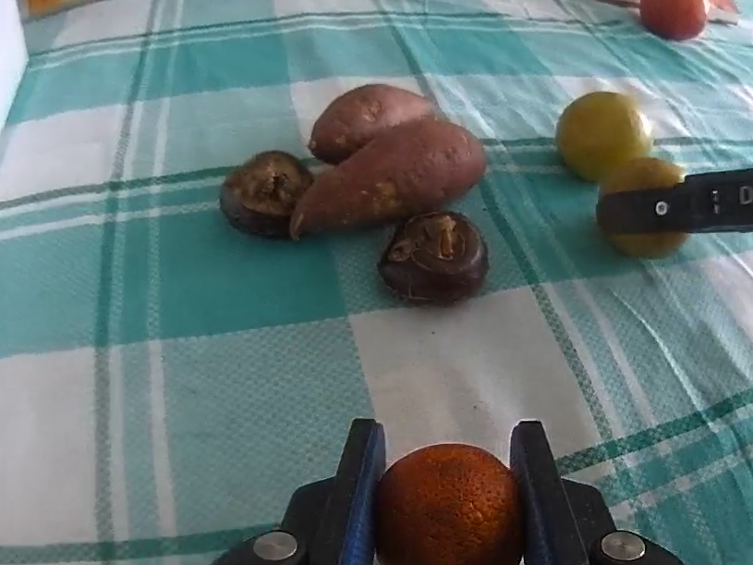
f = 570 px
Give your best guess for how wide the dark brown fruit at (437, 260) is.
42mm
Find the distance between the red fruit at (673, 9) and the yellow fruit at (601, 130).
277mm
